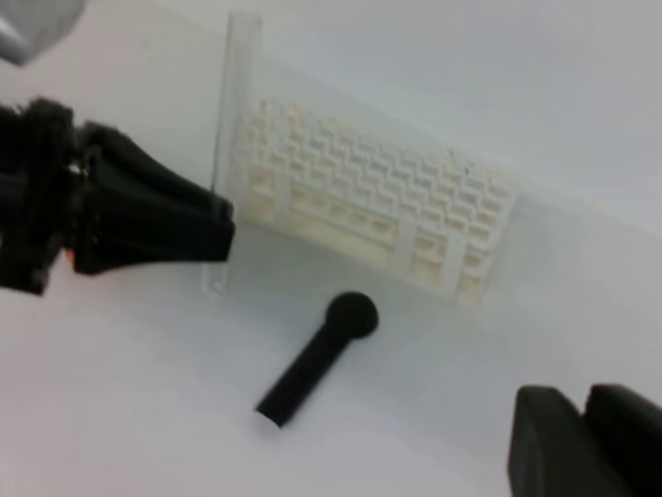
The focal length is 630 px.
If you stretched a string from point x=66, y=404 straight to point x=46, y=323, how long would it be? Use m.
0.072 m
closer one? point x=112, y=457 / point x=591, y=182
point x=112, y=457
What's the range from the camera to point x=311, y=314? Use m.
0.468 m
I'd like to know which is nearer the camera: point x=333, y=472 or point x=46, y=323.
point x=333, y=472
